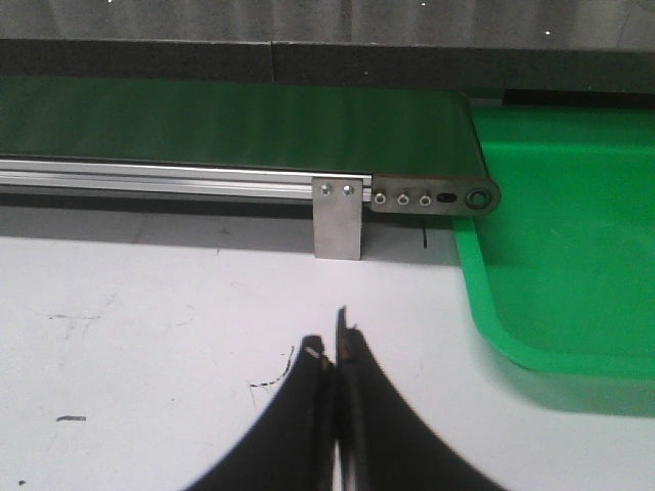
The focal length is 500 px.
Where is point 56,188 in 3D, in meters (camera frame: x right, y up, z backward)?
(-0.187, 0.031, -0.356)

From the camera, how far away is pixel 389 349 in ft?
0.984

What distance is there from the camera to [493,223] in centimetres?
39.7

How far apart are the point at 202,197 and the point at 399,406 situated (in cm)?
29.0

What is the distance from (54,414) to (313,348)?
0.226 meters

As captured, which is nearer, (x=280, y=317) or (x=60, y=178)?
(x=280, y=317)

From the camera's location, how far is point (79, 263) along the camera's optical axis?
0.365 metres

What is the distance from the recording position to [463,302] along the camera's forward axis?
33.0 cm

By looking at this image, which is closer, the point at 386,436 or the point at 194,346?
the point at 386,436

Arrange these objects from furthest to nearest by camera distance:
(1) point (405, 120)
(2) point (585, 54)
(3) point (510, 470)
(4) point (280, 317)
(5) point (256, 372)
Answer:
1. (2) point (585, 54)
2. (1) point (405, 120)
3. (4) point (280, 317)
4. (5) point (256, 372)
5. (3) point (510, 470)

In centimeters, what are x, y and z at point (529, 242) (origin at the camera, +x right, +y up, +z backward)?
(15.2, -0.7, -37.6)

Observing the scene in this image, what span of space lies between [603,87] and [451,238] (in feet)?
0.750

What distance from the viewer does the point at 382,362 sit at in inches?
11.48

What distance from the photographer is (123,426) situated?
0.858 feet

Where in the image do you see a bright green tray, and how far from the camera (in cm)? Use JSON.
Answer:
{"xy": [563, 247], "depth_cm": 37.0}

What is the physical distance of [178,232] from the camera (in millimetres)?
392

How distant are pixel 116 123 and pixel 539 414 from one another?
0.345 meters

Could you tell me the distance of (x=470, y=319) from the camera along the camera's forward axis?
31.7 cm
